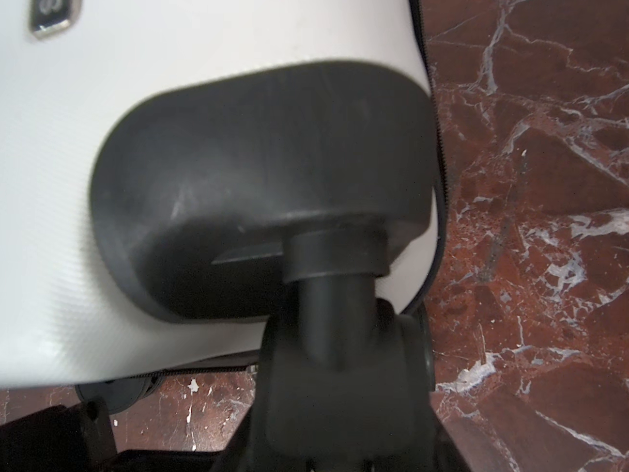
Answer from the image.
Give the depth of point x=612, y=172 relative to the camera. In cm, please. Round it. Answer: roughly 24 cm
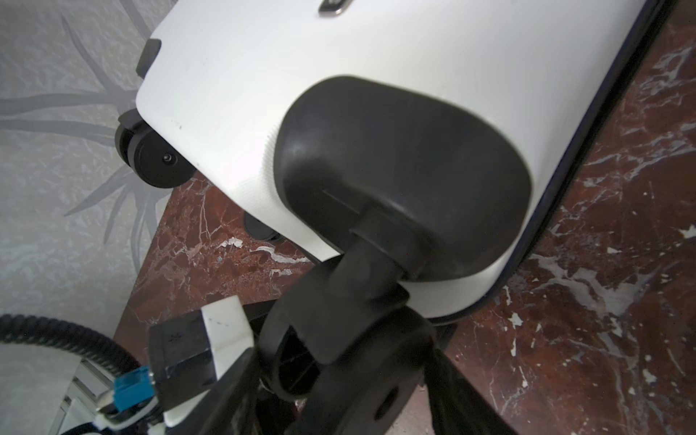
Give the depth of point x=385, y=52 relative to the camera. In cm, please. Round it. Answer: roughly 8 cm
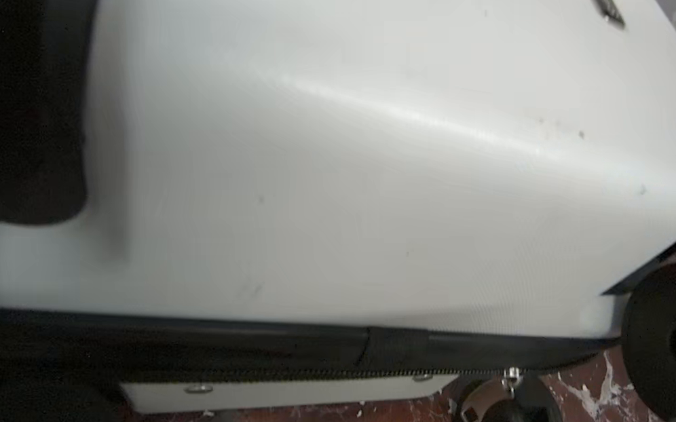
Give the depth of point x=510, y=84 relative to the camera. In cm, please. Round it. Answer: roughly 11 cm
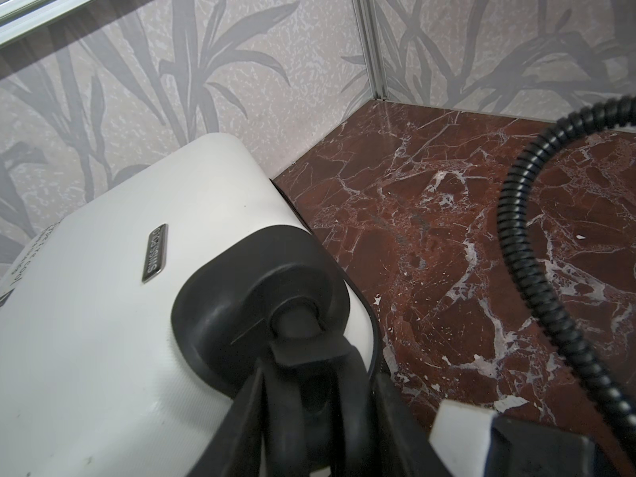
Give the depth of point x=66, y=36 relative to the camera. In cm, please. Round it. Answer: roughly 40 cm
